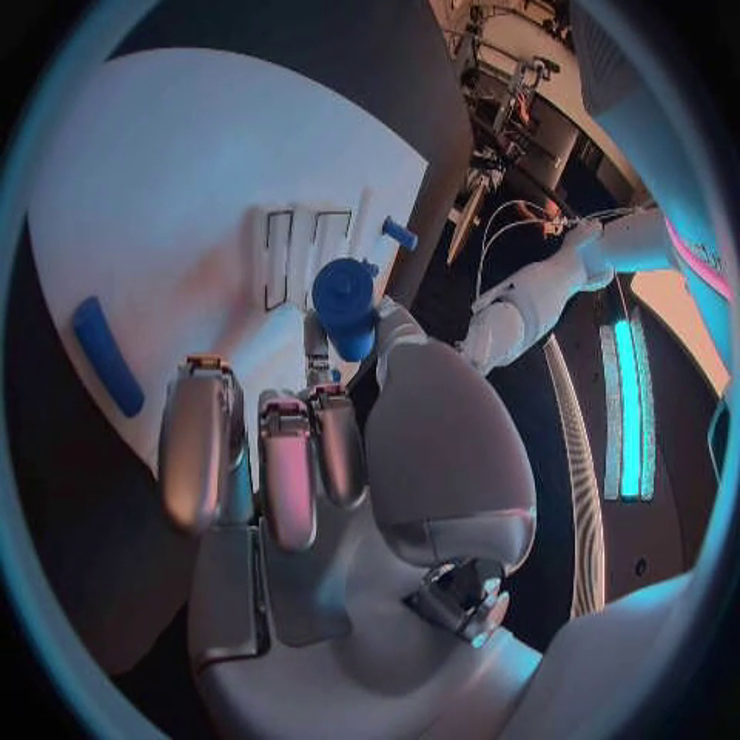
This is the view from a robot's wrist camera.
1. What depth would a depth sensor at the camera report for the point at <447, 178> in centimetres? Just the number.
37.6
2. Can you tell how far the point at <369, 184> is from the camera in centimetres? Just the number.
17.0
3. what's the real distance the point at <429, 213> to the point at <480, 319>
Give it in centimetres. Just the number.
22.5
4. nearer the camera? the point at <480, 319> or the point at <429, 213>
point at <480, 319>
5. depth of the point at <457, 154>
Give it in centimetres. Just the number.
34.8
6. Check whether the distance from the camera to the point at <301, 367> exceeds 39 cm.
No.
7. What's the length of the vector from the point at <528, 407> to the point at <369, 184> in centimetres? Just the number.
198.6
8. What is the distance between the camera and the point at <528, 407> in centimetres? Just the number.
148.5
